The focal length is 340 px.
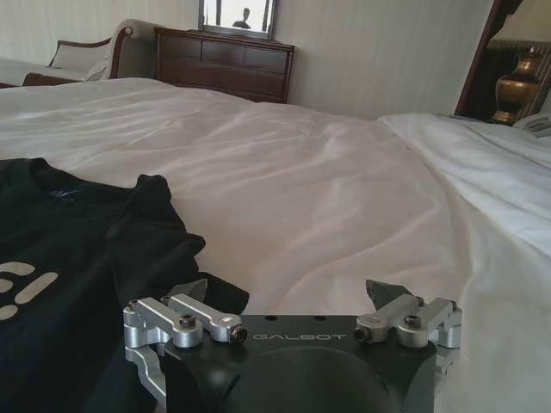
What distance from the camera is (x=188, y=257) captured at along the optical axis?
11.47 inches

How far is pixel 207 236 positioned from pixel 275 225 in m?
0.093

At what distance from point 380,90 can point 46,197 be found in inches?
127.29

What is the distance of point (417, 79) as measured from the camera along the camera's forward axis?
10.106ft

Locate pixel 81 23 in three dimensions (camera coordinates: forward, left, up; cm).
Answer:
(321.2, 183.6, 178.9)

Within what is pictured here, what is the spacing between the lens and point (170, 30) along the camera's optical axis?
2.725 meters

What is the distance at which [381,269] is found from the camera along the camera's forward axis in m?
0.366

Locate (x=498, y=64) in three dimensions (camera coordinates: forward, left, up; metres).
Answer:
(2.773, -1.884, 1.206)

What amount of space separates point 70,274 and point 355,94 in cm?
327.3

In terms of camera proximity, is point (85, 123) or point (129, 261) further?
point (85, 123)

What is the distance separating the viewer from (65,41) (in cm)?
328.4

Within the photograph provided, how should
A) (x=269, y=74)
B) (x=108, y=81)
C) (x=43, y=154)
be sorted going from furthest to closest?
(x=269, y=74) > (x=108, y=81) > (x=43, y=154)

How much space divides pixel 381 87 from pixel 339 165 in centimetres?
284.2

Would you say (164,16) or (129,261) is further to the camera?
(164,16)

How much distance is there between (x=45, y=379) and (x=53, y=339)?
0.031m

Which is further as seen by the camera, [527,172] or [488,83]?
[488,83]

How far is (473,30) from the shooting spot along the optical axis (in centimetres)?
287.2

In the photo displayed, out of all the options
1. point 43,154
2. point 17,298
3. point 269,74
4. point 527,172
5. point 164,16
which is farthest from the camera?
point 164,16

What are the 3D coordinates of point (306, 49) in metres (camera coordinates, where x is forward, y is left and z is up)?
(3.092, -0.322, 1.473)

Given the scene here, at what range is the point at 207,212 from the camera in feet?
1.426

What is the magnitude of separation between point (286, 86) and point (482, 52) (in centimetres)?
168.8

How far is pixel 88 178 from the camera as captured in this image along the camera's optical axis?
47.3 centimetres

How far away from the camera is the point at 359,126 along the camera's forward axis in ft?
3.504
